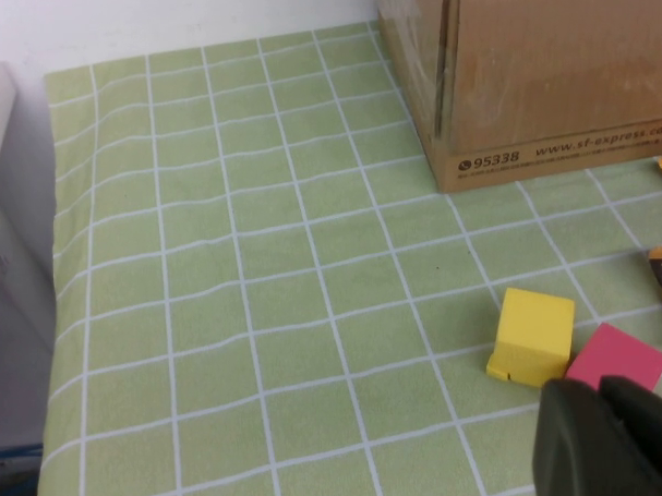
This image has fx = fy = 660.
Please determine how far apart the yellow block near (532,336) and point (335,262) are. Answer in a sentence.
The direct distance between the yellow block near (532,336) and point (335,262) works out to 0.142 metres.
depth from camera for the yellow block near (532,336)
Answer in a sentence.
The distance from the camera to the yellow block near (532,336) is 0.346 metres.
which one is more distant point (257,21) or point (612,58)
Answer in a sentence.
Of point (257,21) and point (612,58), the camera is farther from point (257,21).
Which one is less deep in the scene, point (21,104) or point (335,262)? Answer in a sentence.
Of the two, point (21,104) and point (335,262), the one nearest the camera is point (335,262).
